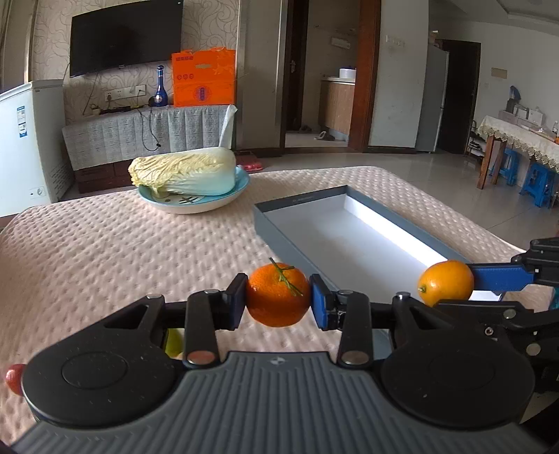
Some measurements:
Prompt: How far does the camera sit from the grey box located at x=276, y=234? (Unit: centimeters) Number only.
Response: 31

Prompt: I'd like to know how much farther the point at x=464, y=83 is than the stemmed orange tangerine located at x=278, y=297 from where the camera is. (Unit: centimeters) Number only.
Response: 285

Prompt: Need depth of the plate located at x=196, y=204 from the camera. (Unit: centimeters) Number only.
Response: 38

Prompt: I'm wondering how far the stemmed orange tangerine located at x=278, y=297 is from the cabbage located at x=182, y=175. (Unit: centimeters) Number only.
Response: 35

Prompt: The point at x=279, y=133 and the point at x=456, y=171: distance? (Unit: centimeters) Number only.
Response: 220

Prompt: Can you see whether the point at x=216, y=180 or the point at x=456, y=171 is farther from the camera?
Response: point at x=456, y=171

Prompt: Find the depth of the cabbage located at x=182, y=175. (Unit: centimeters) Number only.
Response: 41

